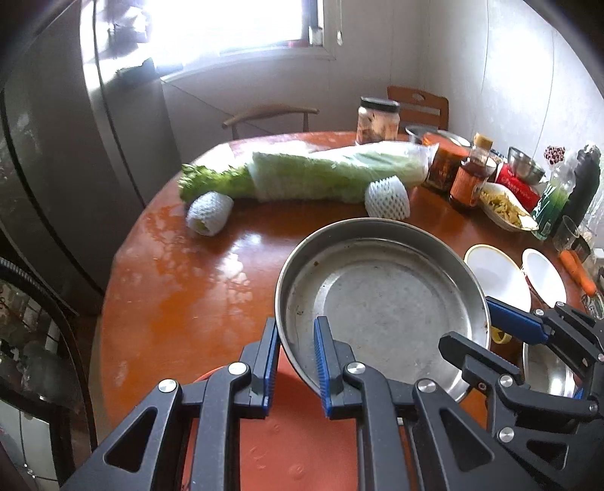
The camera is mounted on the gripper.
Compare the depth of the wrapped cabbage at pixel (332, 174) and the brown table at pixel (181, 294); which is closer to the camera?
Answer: The brown table
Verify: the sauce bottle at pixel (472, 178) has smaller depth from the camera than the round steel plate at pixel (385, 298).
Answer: No
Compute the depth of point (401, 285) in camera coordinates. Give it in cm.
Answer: Approx. 15.2 centimetres
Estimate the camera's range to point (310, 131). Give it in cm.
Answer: Approx. 116.8 centimetres
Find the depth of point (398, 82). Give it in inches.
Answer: Approx. 38.8 inches
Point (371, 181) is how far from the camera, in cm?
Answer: Approx. 29.9 centimetres
